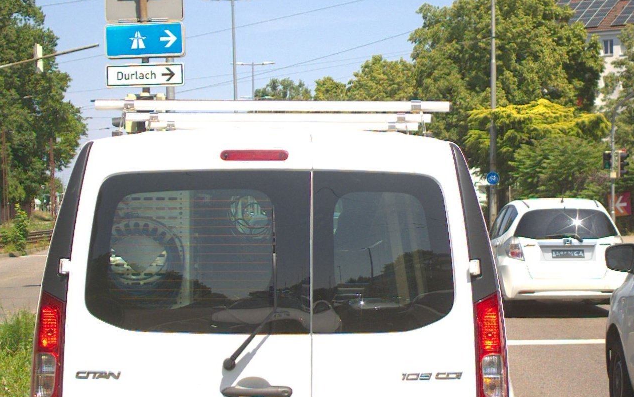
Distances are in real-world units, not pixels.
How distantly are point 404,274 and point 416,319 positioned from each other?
190 mm

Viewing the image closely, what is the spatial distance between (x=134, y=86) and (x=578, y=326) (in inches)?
357

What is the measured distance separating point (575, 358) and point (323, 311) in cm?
1096

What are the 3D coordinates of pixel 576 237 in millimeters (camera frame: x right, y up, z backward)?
(3186, -472, -20999)

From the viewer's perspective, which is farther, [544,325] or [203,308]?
[544,325]

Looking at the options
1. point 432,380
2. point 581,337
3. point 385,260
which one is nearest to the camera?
point 432,380

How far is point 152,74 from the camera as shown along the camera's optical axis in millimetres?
26190

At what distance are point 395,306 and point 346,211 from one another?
25.6 inches

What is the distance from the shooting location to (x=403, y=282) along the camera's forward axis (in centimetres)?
607

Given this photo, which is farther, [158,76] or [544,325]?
[158,76]

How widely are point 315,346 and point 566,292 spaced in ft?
51.7

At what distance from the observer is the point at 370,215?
18.7ft

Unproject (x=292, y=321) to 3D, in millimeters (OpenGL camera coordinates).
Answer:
(-80, -398, -5609)

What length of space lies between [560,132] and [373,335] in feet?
244

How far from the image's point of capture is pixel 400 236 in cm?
598

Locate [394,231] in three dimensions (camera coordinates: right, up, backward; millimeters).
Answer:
(279, -120, -6157)

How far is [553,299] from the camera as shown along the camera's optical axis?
20976 millimetres

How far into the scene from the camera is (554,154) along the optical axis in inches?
2802

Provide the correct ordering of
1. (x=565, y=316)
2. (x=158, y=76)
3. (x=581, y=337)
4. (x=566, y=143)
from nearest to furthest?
1. (x=581, y=337)
2. (x=565, y=316)
3. (x=158, y=76)
4. (x=566, y=143)

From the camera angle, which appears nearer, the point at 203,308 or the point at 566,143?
the point at 203,308

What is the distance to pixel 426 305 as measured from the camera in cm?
590

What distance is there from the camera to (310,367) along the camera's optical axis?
561 cm

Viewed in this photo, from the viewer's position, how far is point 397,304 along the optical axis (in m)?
5.58
